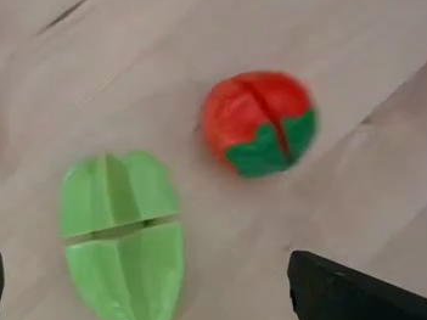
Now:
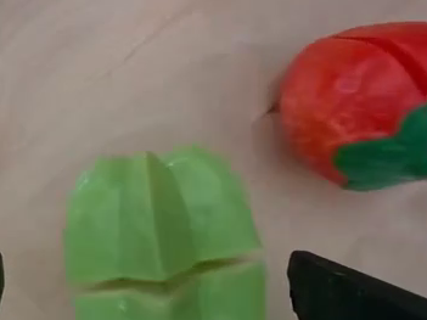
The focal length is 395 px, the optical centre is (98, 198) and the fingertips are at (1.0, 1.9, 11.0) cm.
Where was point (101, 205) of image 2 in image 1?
[79, 188]
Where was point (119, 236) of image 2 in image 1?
[91, 207]
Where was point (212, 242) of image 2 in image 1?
[148, 209]
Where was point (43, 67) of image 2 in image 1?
[44, 98]
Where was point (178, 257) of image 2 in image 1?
[125, 217]
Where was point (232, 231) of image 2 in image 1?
[161, 202]
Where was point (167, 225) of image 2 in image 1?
[119, 198]
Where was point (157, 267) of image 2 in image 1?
[110, 222]
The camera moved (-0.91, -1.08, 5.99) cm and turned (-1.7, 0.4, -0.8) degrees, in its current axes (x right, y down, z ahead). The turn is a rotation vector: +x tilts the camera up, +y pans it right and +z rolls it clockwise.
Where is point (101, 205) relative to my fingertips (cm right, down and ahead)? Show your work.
In image 1: (79, 188)
Lens distortion: small
Corrected for the turn = (79, 188) rotated by (1.7, -0.4, 0.8) degrees = (76, 176)
Parallax in y = 176 - 205 = -29 px
Pixels from centre = 176 - 198 = -22 px
Depth = (focal length × move down - pixels from centre × move ahead) / parallax = (395 × (-1.08) - (-22) × 5.99) / (-29) = (-426.6 - (-131.78)) / (-29) = -294.82 / (-29) = 10.2 cm
Right of the camera = (x - centre x) × depth / focal length = (101 - 98) × 10.2 / 395 = 0.1 cm
Down from the camera = (y - centre y) × depth / focal length = (205 - 198) × 10.2 / 395 = 0.2 cm
From the fingertips = (right, down, depth) - fingertips = (0.1, 0.2, 10.2) - (1.0, 1.9, 11.0) = (-0.9, -1.7, -0.8) cm
Between the fingers? no
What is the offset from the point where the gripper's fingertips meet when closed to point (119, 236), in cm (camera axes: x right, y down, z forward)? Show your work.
In image 1: (91, 207)
Lens distortion: small
Corrected for the turn = (91, 207) rotated by (1.7, -0.4, 0.8) degrees = (88, 195)
Parallax in y = 195 - 236 = -41 px
Pixels from centre = 195 - 198 = -3 px
Depth = (focal length × move down - pixels from centre × move ahead) / parallax = (395 × (-1.08) - (-3) × 5.99) / (-41) = (-426.6 - (-17.97)) / (-41) = -408.63 / (-41) = 10.0 cm
Right of the camera = (x - centre x) × depth / focal length = (119 - 98) × 10.0 / 395 = 0.5 cm
Down from the camera = (y - centre y) × depth / focal length = (236 - 198) × 10.0 / 395 = 1.0 cm
From the fingertips = (right, down, depth) - fingertips = (0.5, 1.0, 10.0) - (1.0, 1.9, 11.0) = (-0.5, -0.9, -1.0) cm
Between the fingers? maybe
